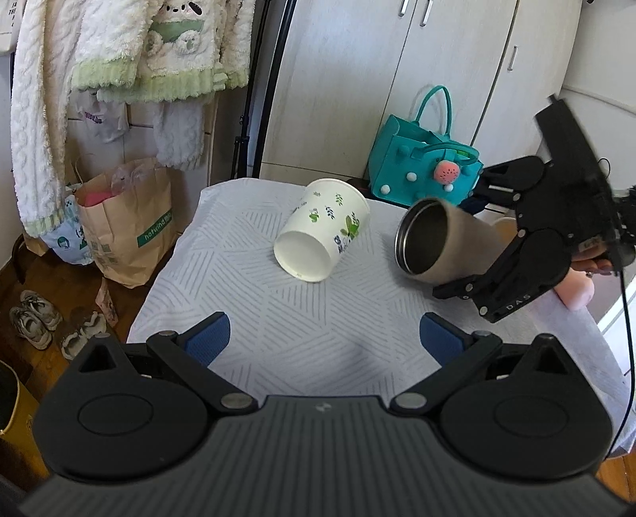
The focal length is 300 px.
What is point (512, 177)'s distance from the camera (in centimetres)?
22.6

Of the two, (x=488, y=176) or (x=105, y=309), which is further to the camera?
(x=105, y=309)

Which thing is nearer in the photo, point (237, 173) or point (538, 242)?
point (538, 242)

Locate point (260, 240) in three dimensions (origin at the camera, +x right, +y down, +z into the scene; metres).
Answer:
(-0.058, -0.004, 0.280)

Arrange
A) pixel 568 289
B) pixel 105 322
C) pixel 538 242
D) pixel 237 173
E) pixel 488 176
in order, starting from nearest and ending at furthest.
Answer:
1. pixel 538 242
2. pixel 488 176
3. pixel 568 289
4. pixel 105 322
5. pixel 237 173

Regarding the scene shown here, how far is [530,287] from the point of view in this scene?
0.17m

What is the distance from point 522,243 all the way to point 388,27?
2.488 ft

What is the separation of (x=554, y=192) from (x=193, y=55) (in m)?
0.57

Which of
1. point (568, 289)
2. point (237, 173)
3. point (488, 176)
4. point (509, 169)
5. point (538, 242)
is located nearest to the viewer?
point (538, 242)

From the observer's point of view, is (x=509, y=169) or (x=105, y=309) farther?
(x=105, y=309)

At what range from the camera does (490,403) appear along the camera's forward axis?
5.3 cm

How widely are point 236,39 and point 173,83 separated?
0.924 ft

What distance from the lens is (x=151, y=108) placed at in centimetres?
66.6

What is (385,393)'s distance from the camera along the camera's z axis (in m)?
0.18

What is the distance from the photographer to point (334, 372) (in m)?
0.19

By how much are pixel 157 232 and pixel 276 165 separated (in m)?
0.43

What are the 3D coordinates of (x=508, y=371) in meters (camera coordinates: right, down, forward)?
(0.065, 0.044, 0.081)

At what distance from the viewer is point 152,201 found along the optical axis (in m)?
0.79

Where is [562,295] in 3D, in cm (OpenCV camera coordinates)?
(36.6, 7.7, 33.5)

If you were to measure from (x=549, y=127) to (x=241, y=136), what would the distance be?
40.64 inches

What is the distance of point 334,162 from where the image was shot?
0.89m

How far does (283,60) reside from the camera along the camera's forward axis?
27.24 inches

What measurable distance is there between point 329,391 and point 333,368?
19 mm
